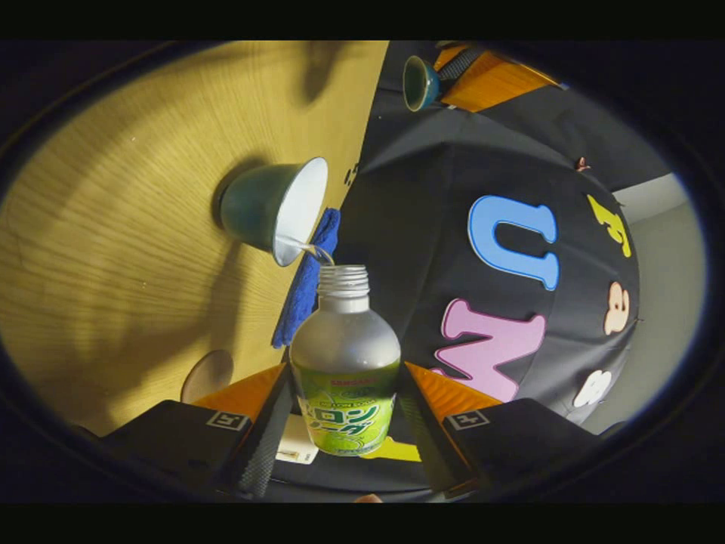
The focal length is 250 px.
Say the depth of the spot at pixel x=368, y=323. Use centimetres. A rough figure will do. Around 12 cm.
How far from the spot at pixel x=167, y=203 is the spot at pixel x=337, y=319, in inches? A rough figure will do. Around 4 in.
